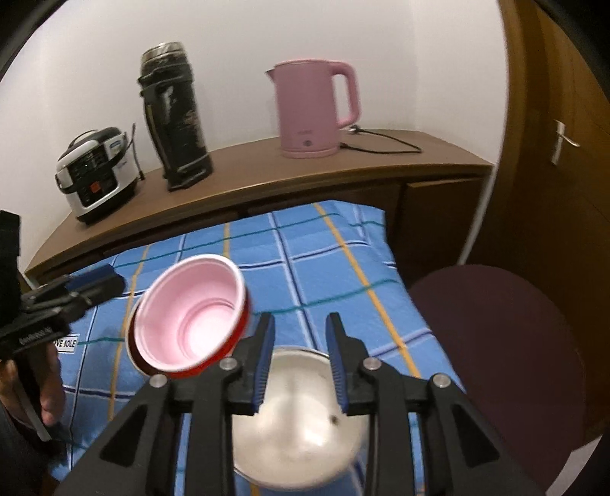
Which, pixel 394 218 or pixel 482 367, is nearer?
pixel 482 367

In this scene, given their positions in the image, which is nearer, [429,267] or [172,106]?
[172,106]

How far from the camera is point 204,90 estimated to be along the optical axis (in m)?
0.54

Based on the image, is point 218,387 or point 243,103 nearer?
point 218,387

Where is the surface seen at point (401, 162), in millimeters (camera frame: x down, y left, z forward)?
(-216, -227, 443)

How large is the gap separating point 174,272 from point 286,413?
6.68 inches

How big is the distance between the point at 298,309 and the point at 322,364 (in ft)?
0.30

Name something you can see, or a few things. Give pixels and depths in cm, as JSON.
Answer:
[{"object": "steel bowl", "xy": [301, 420], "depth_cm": 16.0}]

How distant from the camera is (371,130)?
72.3 cm

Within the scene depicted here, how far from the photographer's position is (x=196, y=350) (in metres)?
0.20

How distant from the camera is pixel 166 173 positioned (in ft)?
1.34

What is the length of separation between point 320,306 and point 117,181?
528mm

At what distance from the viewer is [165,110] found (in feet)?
1.07

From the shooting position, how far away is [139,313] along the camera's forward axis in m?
0.18

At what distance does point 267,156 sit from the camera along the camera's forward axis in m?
0.53

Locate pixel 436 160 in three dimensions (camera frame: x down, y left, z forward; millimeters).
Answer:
(-247, -339, 462)

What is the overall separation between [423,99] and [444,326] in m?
0.84

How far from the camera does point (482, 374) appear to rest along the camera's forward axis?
0.26 meters
